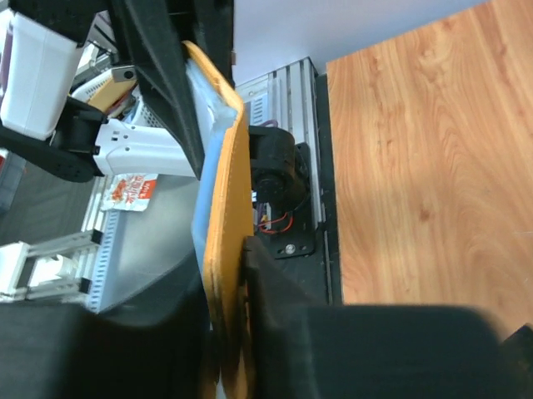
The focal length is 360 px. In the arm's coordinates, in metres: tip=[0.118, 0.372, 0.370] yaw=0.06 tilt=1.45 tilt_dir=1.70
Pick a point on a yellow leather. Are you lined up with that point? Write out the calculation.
Yellow leather: at (231, 164)
Going straight down, the gripper lands at: (383, 359)
Offset right in the picture ≈ 0.022 m (measured parallel to the ground, though from here the point appears left of the landing spot)
Offset up in the picture ≈ 0.007 m
Picture right, in the arm's axes = (cos(yaw), sin(yaw)) = (cos(0.06), sin(0.06)) = (0.998, 0.060)
Picture up, in the arm's axes = (-sin(yaw), cos(yaw)) = (-0.060, 0.998)
Move = offset right · picture right + offset up · picture up = 0.022 · (0.998, 0.060) + 0.007 · (-0.060, 0.998) = (0.022, 0.008) m
Target = tip + move = (0.118, 0.372) + (0.022, 0.008) = (0.140, 0.380) m
Length of the move = √(0.022² + 0.008²) = 0.023 m
Lined up (within 0.02 m)? 0.023 ≥ 0.02, so no
